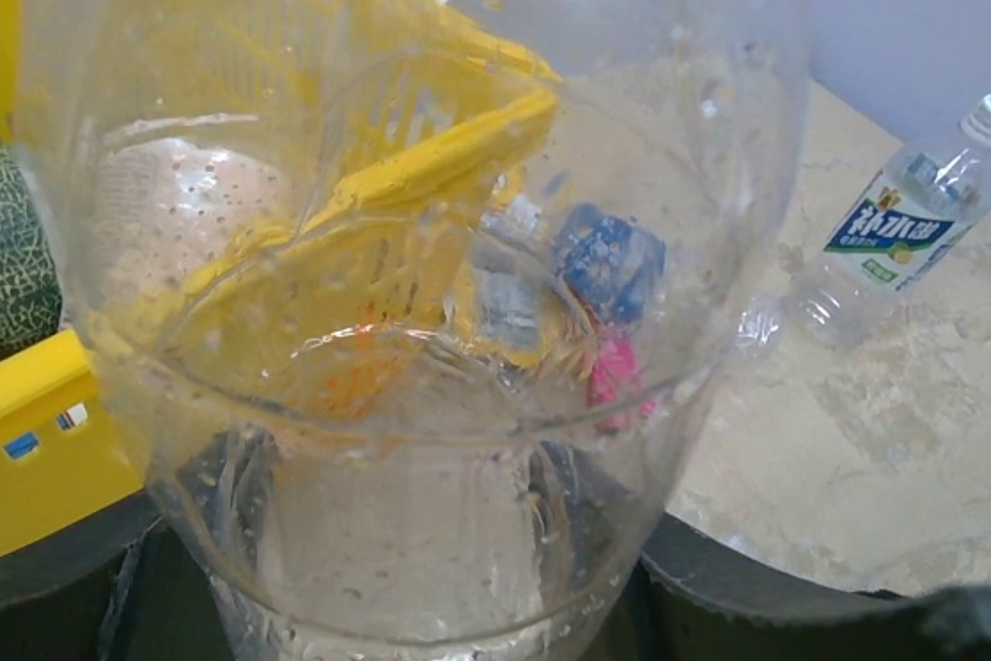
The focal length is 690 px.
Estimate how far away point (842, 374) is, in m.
0.528
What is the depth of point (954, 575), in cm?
43.3
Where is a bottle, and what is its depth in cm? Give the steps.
Pixel: (931, 192)
Opposite edges: (869, 185), (943, 256)
Span in pixels = sqrt((943 - 869)^2 + (256 - 185)^2) = 103 px
Actual span: about 6.8 cm
Depth = focal length * actual span / span in pixels = 690 * 6.8 / 103 = 45.6 cm
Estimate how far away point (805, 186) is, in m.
0.676
